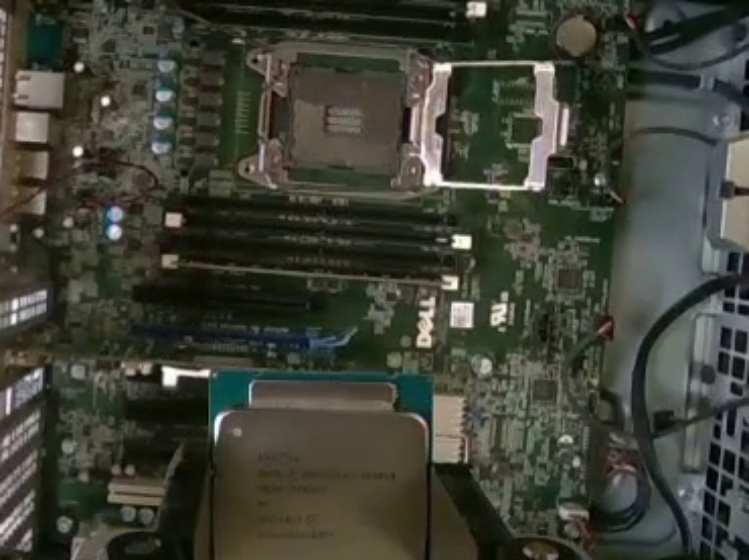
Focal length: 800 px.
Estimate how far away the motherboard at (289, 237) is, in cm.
40.9
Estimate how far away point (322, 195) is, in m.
0.410
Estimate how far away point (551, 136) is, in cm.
37.5
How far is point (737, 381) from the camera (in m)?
0.399
